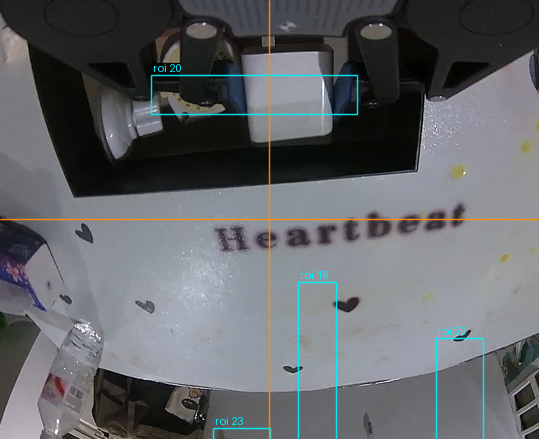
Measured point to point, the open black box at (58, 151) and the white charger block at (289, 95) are 13.6 centimeters apart.
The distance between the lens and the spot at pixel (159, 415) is 85.4 centimeters.
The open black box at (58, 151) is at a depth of 13.8 centimeters.
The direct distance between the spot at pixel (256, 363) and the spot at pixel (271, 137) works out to 36.1 centimeters.
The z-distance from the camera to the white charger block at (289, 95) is 12.2 centimeters.
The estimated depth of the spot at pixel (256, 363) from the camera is 39.7 centimeters.
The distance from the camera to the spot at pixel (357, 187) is 21.5 centimeters.
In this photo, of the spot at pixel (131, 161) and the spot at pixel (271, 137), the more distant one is the spot at pixel (131, 161).
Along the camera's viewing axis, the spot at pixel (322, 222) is 23.8 centimeters out.
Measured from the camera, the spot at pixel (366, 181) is 21.2 centimeters away.
